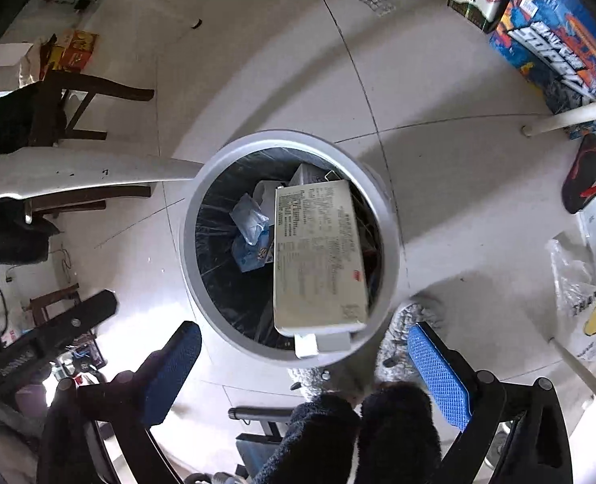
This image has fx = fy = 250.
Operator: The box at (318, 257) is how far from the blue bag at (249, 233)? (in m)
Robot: 0.11 m
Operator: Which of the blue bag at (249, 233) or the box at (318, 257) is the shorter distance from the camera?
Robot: The box
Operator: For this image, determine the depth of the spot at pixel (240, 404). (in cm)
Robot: 69 cm
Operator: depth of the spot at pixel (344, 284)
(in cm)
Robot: 19 cm
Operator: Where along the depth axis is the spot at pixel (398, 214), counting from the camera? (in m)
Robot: 0.43 m
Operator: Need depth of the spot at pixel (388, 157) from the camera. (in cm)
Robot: 42 cm
